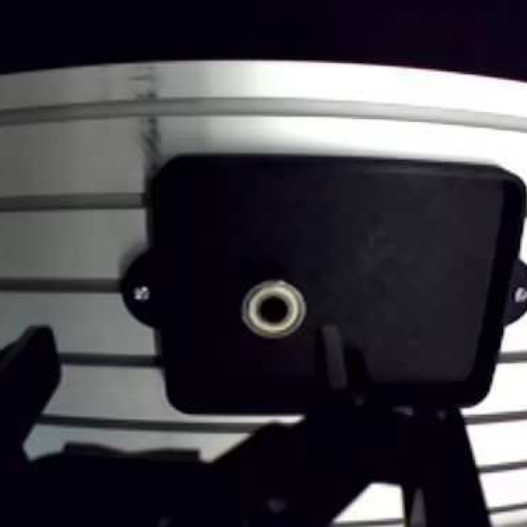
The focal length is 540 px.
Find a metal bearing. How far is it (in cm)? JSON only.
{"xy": [272, 304], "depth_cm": 29.8}
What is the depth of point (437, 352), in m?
0.320
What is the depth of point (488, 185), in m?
0.281
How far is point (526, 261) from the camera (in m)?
0.304
